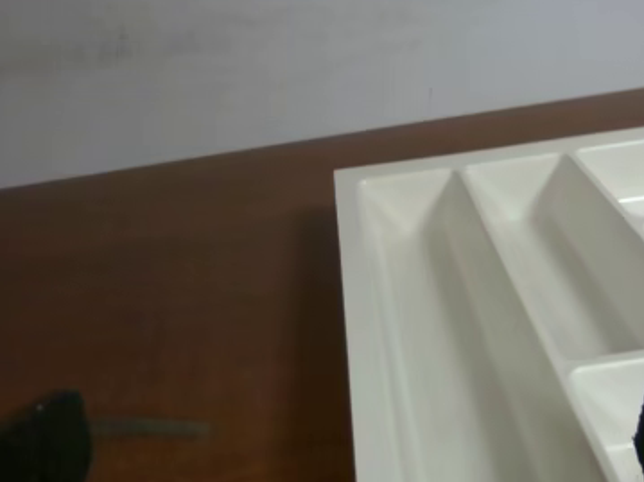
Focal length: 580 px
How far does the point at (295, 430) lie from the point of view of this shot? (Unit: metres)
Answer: 0.31 metres.
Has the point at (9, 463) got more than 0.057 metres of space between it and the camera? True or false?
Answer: True.
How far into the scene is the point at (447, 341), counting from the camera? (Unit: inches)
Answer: 13 inches.
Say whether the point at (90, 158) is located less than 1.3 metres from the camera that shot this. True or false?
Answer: True.
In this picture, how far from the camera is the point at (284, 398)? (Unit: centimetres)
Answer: 33 centimetres.
